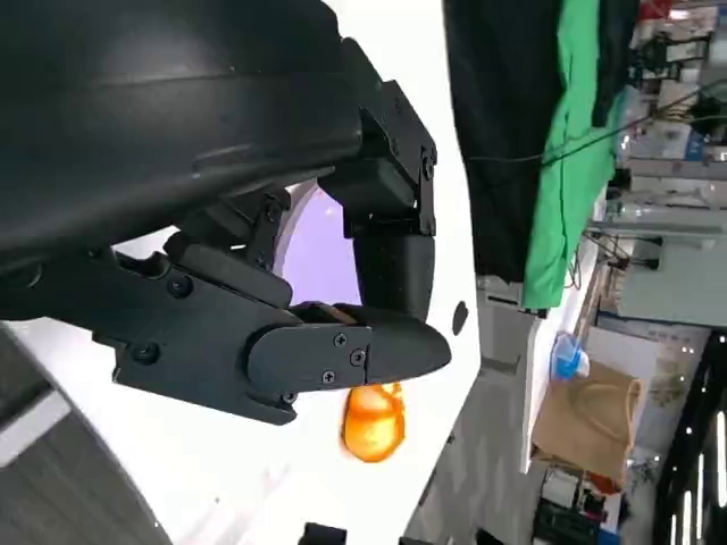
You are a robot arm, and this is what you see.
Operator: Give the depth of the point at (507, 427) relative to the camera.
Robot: About 388.7 cm.
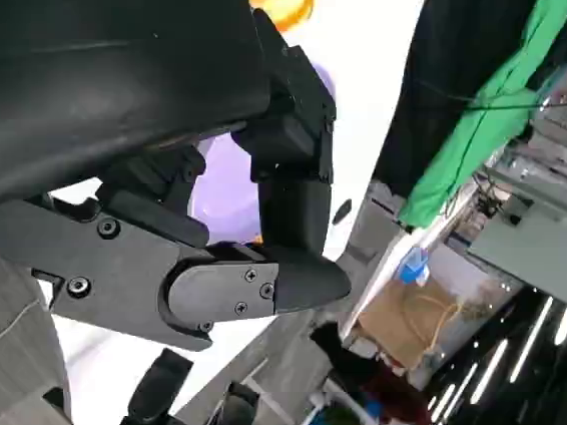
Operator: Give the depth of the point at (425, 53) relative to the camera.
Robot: About 74.0 cm.
